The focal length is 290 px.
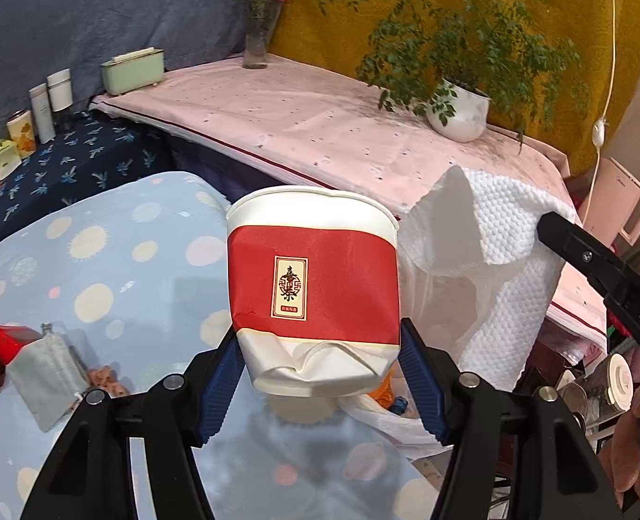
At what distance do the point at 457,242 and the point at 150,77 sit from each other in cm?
92.9

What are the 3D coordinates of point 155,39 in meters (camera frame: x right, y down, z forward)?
(-0.574, -0.757, 0.656)

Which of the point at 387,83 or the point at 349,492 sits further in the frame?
the point at 387,83

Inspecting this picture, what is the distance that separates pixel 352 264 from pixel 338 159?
1.111 ft

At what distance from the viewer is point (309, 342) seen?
10.7 cm

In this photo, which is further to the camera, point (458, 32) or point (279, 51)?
point (279, 51)

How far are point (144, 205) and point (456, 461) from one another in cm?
44.3

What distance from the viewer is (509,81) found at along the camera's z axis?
1.355 feet

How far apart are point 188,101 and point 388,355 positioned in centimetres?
72.0

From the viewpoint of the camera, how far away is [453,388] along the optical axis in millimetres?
72

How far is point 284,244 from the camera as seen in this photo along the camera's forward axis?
0.122m

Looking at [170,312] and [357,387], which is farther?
[170,312]

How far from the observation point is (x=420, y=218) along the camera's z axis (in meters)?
0.176

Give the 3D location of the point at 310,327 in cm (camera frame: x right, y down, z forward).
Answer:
(-0.4, 2.6, 11.0)

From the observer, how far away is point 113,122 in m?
0.620

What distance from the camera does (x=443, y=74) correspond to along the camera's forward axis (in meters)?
0.574

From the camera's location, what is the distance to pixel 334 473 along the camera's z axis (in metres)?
0.186

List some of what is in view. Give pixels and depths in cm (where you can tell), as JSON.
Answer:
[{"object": "paper towel", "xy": [497, 243], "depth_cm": 13.5}, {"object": "grey pouch", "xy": [48, 378]}, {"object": "red box", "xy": [13, 340]}, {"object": "light blue dotted table", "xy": [83, 262], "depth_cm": 27.6}]
